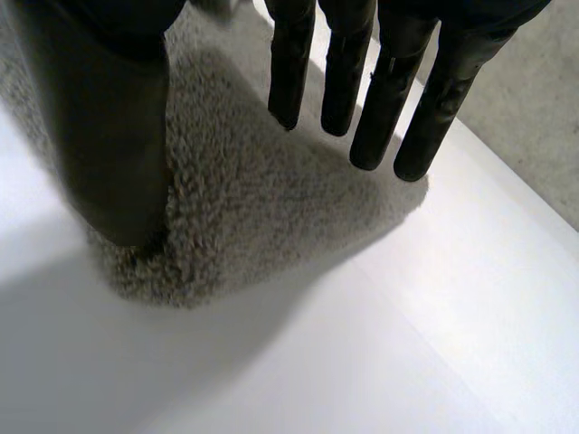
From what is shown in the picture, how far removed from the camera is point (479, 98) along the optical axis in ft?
1.996

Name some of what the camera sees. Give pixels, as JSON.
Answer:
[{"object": "towel", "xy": [245, 208]}]

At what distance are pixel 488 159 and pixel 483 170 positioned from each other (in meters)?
0.061

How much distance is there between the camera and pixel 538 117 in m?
0.571

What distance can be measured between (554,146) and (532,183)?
0.224ft

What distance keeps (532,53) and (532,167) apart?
0.181 metres

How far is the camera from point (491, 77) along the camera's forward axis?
58.9cm

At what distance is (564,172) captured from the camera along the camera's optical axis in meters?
0.576

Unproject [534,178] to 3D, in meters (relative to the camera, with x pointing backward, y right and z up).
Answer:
(-0.602, 0.423, 0.061)

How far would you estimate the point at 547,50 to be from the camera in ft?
1.768

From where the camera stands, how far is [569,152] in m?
0.564

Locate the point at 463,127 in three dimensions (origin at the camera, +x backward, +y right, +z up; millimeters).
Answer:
(-610, 305, 150)

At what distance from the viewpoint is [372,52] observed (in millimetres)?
591

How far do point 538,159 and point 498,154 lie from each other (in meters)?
0.059

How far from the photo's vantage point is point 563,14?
20.38 inches
